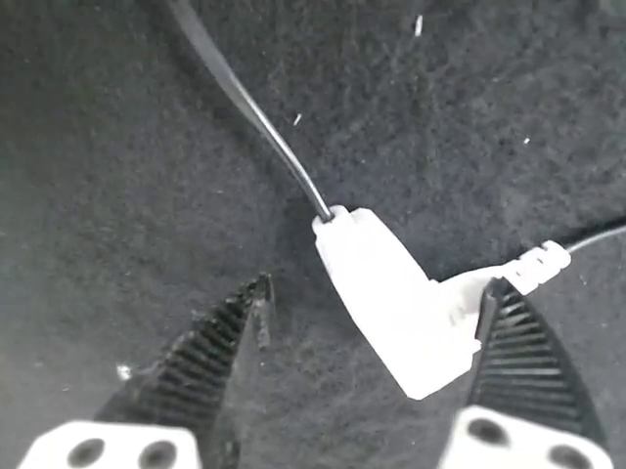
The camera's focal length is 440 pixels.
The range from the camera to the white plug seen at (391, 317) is 11.9 cm.
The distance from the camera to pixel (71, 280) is 14.5 cm.
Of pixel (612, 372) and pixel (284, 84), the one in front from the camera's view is pixel (284, 84).
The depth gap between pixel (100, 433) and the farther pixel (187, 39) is 3.4 cm.
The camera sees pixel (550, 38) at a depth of 10.1 cm.
